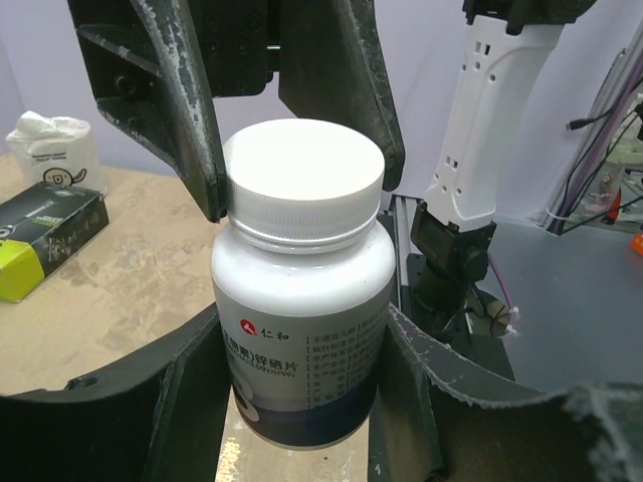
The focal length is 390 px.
**Question:** To pick up the white bottle, how wide is it across? No need to be exact.
**Answer:** About 45 mm.

**Question:** What distance is the white bottle from the camera at? No need to be exact.
**Answer:** 87 mm, roughly.

**Question:** how long the white bottle in real life
No need to be exact.
**Answer:** About 96 mm, I think.

